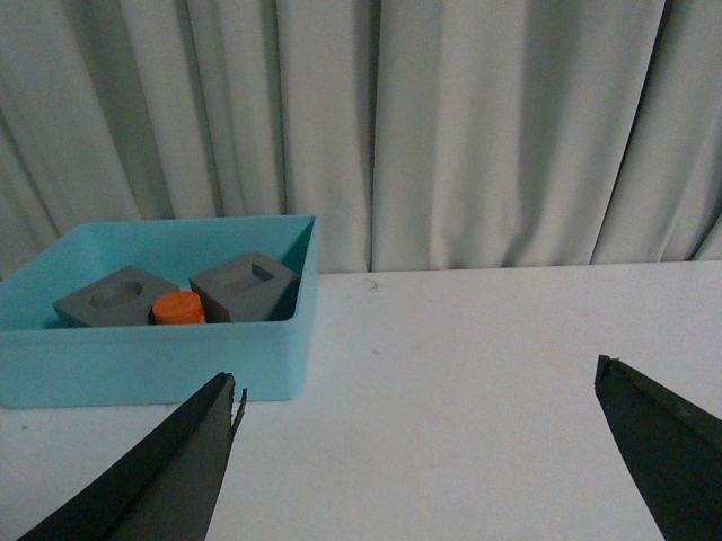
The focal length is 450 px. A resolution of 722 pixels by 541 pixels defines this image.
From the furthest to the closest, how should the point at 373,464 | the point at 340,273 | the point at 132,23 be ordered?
the point at 340,273 > the point at 132,23 > the point at 373,464

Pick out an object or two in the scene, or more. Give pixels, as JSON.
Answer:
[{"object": "box", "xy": [159, 361]}]

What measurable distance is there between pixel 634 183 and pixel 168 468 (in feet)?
2.08

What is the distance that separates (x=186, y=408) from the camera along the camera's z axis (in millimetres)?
85

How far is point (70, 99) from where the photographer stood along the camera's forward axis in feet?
1.67

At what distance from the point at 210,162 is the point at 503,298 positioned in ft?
1.36

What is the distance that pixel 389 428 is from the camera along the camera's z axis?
0.41m

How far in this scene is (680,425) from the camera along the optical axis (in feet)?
0.25

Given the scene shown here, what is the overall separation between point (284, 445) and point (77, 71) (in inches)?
18.20

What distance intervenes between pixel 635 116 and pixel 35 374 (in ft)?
2.27

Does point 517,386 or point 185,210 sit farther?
point 185,210

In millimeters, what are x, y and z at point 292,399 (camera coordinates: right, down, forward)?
(-69, 123, 446)

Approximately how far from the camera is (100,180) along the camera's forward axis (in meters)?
0.57

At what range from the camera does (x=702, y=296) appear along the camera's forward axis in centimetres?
57.5

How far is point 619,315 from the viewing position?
1.800 feet

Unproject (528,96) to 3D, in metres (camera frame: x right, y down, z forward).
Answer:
(0.194, -0.209, 0.520)

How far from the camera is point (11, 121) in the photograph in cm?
51.8

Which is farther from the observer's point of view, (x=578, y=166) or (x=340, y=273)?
(x=340, y=273)
